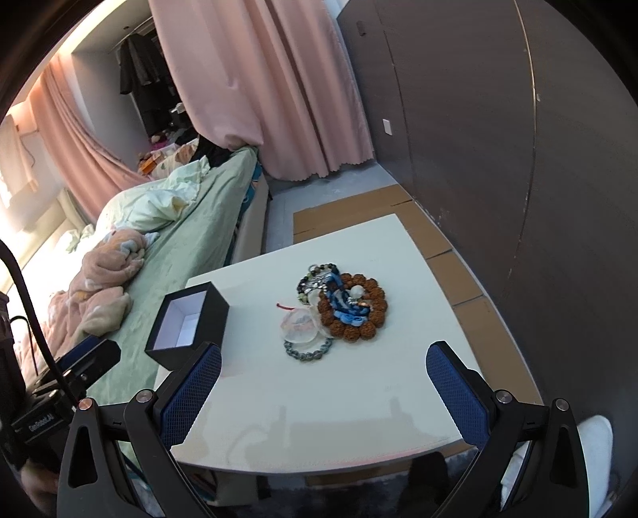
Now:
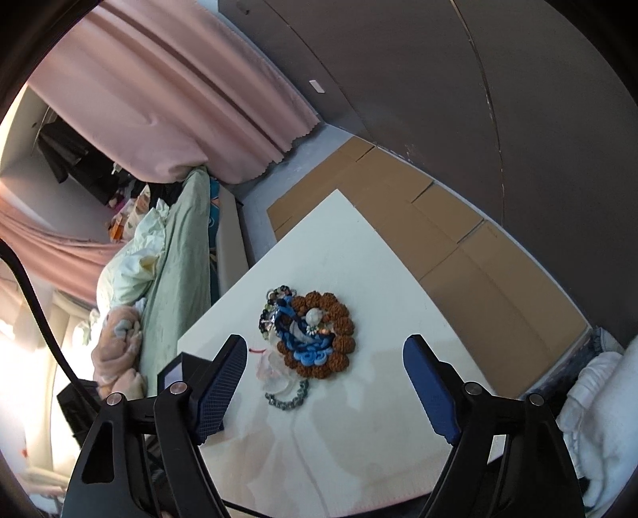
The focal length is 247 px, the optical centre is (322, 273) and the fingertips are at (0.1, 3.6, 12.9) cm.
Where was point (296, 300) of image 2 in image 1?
[345, 275]
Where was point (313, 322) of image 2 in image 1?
[356, 294]
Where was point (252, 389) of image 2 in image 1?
[271, 337]
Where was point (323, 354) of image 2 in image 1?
[361, 318]
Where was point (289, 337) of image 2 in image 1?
[334, 298]
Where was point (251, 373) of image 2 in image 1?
[275, 323]
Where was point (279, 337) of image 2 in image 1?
[324, 296]
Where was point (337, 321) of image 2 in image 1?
[377, 300]
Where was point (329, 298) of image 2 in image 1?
[374, 283]
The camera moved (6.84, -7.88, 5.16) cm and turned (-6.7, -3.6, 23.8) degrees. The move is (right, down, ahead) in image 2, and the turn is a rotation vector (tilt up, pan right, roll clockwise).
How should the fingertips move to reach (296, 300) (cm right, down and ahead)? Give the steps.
Match in image 1: (345, 275)
Lens distortion: small
With the camera's turn undone = (345, 275) rotated by (6.7, 3.6, -23.8) degrees = (353, 234)
Disparity in y = 234 - 300 = -66 px
Pixels from centre = 234 - 273 = -39 px
Depth = (focal length * move down - pixels from centre * move ahead) / disparity = (247 * (-7.88) - (-39) * 5.16) / (-66) = (-1946.36 - (-201.24)) / (-66) = -1745.12 / (-66) = 26.4 cm
Right of the camera = (x - centre x) * depth / focal length = (296 - 322) * 26.4 / 247 = -2.8 cm
Down from the camera = (y - centre y) * depth / focal length = (300 - 273) * 26.4 / 247 = 2.9 cm
From the fingertips = (right, down, depth) - fingertips = (-2.8, 2.9, 26.4) - (0.1, 3.6, 12.9) = (-2.9, -0.7, 13.5) cm
Between the fingers? no
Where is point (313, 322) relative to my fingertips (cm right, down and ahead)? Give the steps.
Match in image 1: (356, 294)
Lens distortion: small
With the camera's turn undone = (356, 294) rotated by (6.7, 3.6, -23.8) degrees = (371, 247)
Disparity in y = 247 - 322 = -75 px
Pixels from centre = 247 - 273 = -26 px
Depth = (focal length * move down - pixels from centre * move ahead) / disparity = (247 * (-7.88) - (-26) * 5.16) / (-75) = (-1946.36 - (-134.16)) / (-75) = -1812.2 / (-75) = 24.2 cm
Right of the camera = (x - centre x) * depth / focal length = (313 - 322) * 24.2 / 247 = -0.9 cm
Down from the camera = (y - centre y) * depth / focal length = (322 - 273) * 24.2 / 247 = 4.8 cm
From the fingertips = (right, down, depth) - fingertips = (-0.9, 4.8, 24.2) - (0.1, 3.6, 12.9) = (-1.0, 1.2, 11.3) cm
Between the fingers? no
